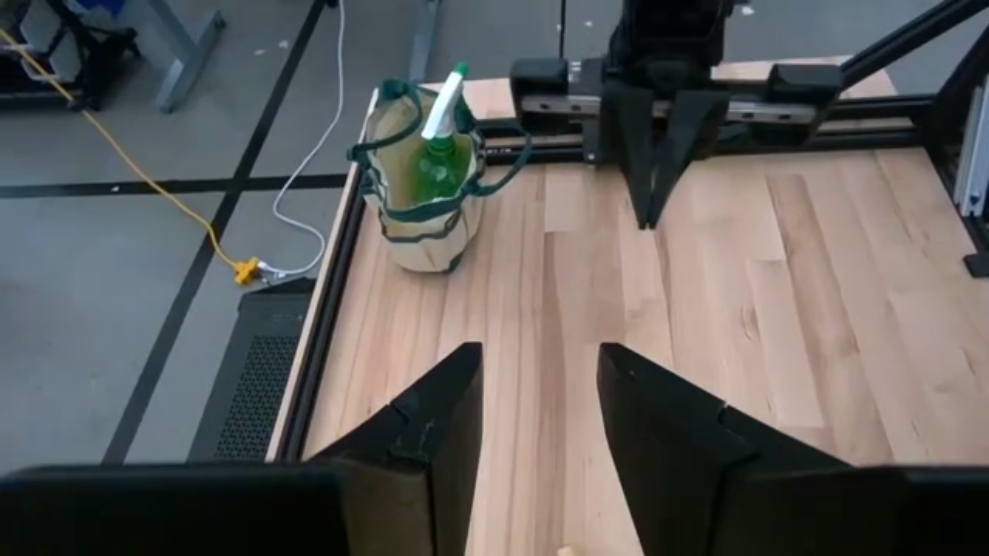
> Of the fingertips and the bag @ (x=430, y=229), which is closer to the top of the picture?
The bag @ (x=430, y=229)
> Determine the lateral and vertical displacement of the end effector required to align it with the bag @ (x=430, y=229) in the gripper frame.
Left by 8.2 cm, then down by 7.0 cm
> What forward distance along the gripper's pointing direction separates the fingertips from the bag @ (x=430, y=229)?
41.0 cm
